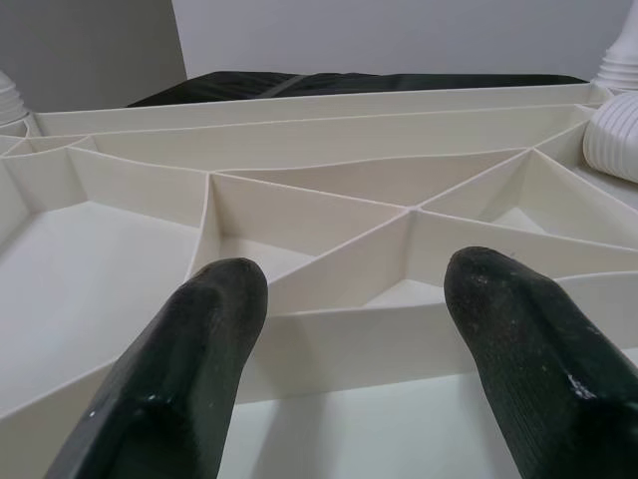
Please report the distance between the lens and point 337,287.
about 14.2 cm
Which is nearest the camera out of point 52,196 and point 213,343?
point 213,343
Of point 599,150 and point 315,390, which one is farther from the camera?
point 599,150
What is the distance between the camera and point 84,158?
about 21.4 cm
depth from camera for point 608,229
about 16.5 cm
